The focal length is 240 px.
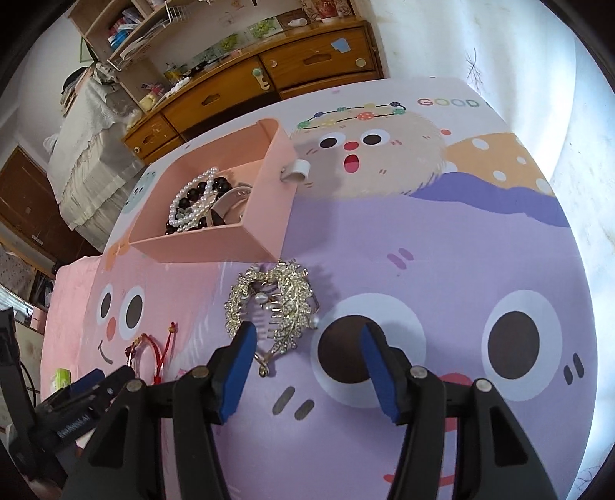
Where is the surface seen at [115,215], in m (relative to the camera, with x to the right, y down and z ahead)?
(-1.339, -0.345, 1.198)

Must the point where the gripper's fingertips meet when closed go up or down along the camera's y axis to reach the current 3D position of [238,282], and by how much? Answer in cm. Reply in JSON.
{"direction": "up", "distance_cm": 2.3}

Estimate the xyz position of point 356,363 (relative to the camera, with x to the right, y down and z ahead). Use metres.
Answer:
(0.027, 0.056, 0.124)

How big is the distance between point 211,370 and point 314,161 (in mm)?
197

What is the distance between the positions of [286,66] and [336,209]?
0.70 metres

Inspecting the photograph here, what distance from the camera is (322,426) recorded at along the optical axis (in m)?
0.11

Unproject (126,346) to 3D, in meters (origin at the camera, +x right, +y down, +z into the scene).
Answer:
(-0.211, 0.094, 0.201)

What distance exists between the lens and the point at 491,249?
120 mm

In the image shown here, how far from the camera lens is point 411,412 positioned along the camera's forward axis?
0.06 meters

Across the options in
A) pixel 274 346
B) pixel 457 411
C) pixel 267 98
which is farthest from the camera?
pixel 267 98

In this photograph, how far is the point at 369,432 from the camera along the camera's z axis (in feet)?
0.34

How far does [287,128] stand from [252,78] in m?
0.59

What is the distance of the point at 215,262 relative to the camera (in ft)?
0.64

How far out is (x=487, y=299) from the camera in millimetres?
110

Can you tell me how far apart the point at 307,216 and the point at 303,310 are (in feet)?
0.27

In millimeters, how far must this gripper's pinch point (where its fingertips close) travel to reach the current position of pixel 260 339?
41

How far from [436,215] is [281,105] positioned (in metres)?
0.30

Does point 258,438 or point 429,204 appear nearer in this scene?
point 258,438

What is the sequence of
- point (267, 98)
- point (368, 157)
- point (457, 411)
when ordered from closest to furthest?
point (457, 411)
point (368, 157)
point (267, 98)

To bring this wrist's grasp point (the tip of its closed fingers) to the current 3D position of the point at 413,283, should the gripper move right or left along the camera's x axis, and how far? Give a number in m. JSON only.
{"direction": "right", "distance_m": 0.062}

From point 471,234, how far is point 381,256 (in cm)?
6.6

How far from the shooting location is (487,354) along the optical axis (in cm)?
9.7

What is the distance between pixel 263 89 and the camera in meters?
0.64

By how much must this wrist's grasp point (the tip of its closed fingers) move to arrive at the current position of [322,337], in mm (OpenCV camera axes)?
(7, 7, 8)

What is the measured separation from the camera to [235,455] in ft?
0.38

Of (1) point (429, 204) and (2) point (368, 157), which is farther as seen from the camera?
(2) point (368, 157)

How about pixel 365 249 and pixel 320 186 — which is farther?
pixel 320 186
